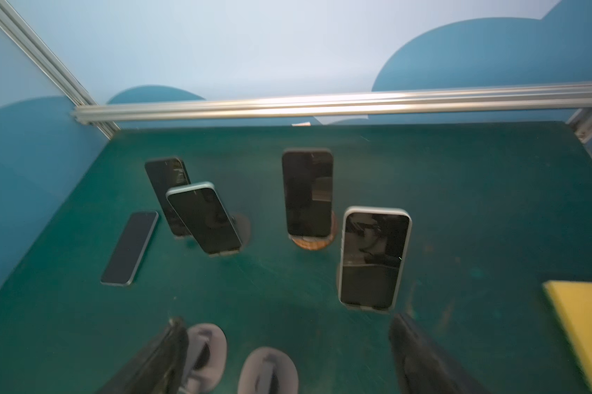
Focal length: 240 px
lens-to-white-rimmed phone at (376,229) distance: 26.8 centimetres
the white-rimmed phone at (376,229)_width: 7.3 centimetres
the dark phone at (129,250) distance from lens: 47.7 centimetres
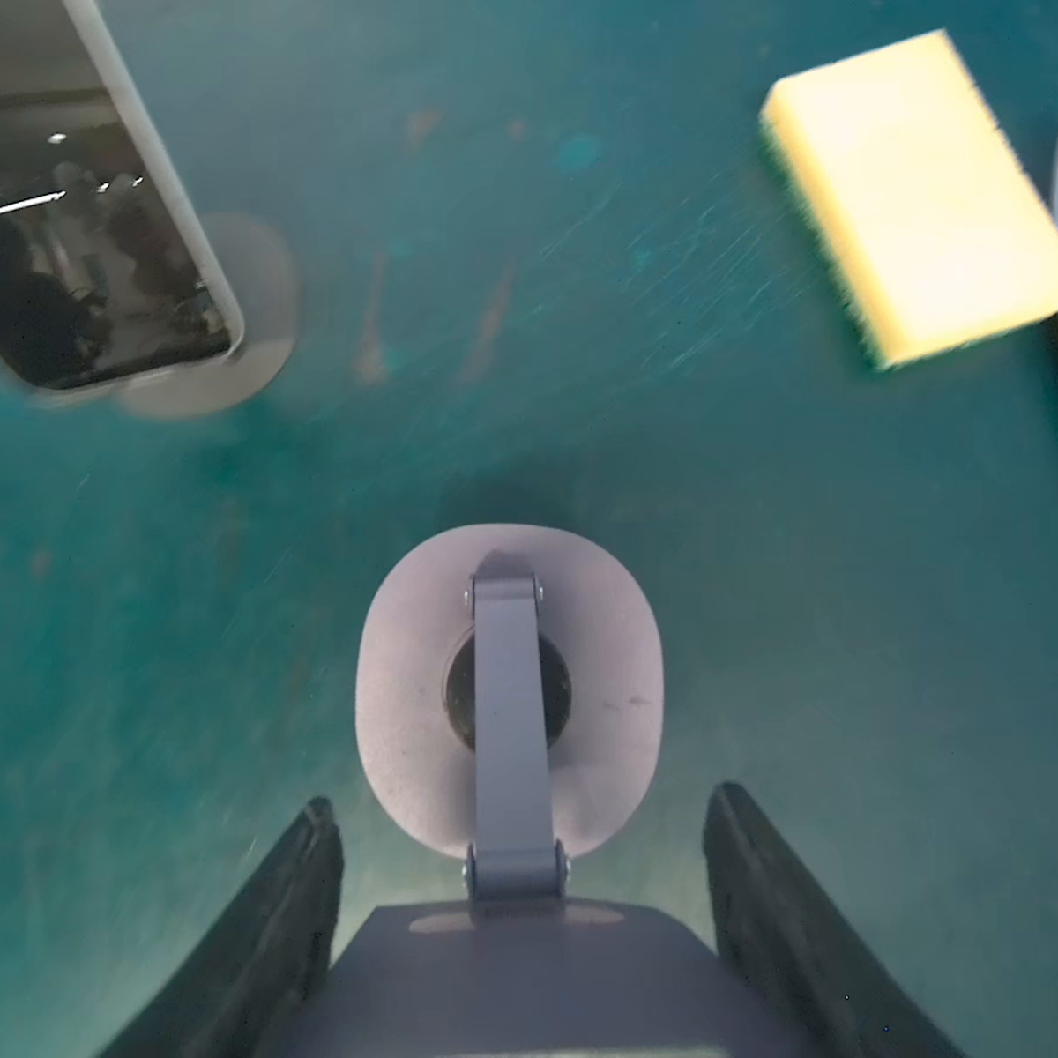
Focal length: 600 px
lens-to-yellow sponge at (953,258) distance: 21.1 centimetres
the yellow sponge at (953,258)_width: 7.4 centimetres
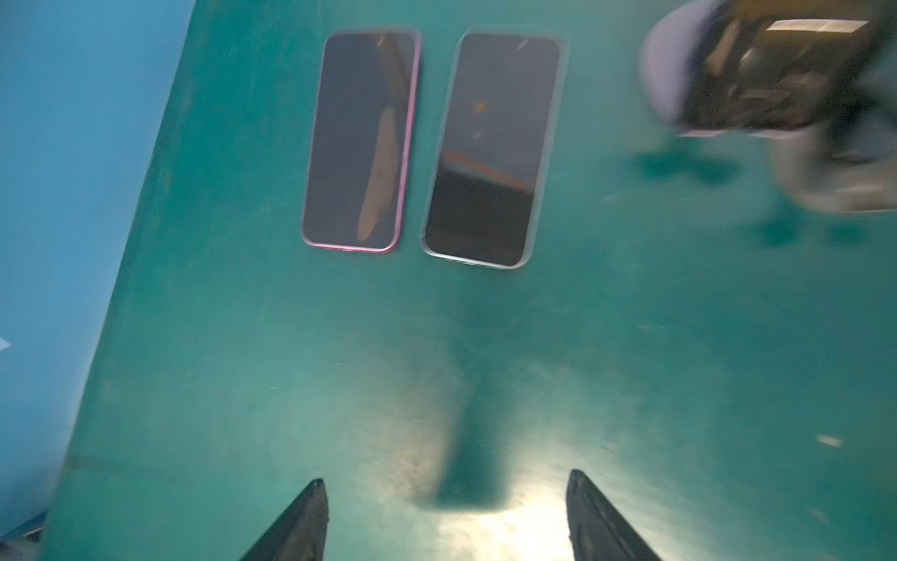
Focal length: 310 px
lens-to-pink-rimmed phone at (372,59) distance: 22.6 centimetres
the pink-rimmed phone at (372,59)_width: 7.4 centimetres
